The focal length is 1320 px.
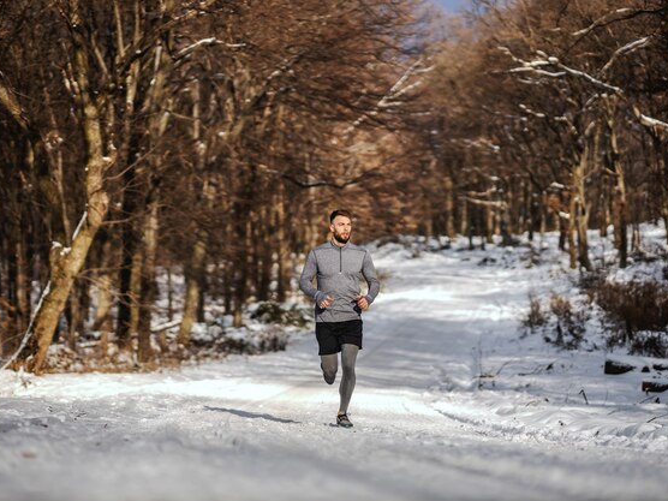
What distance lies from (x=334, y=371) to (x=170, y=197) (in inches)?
658

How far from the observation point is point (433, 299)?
59923 millimetres

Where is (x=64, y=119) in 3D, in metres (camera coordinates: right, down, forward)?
(-6.12, -2.97, 30.13)

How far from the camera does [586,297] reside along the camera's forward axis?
135 ft

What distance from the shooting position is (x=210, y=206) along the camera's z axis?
1324 inches

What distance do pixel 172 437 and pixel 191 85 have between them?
2679 cm

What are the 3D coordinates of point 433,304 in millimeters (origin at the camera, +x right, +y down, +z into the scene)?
(4181, 2281, 55833)

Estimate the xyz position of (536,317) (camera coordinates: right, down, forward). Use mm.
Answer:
(5469, 1818, 35724)

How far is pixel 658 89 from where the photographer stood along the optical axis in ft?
64.2

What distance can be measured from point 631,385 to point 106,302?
23594 millimetres

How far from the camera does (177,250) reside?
32.2 meters

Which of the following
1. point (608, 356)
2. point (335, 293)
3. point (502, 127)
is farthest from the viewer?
point (502, 127)

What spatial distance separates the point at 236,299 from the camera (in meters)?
42.0

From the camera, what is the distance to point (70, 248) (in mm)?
22206

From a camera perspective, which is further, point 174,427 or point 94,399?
point 94,399

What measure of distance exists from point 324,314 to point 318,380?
1032cm

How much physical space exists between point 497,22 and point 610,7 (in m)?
9.96

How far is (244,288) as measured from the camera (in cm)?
4282

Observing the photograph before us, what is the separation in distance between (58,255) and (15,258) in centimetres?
1671

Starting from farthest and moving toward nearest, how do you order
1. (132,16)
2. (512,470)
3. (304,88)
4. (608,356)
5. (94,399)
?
(304,88) → (132,16) → (608,356) → (94,399) → (512,470)

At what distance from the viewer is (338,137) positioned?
42.9 metres

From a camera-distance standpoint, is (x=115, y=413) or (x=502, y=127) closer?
(x=115, y=413)

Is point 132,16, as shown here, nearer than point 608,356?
No
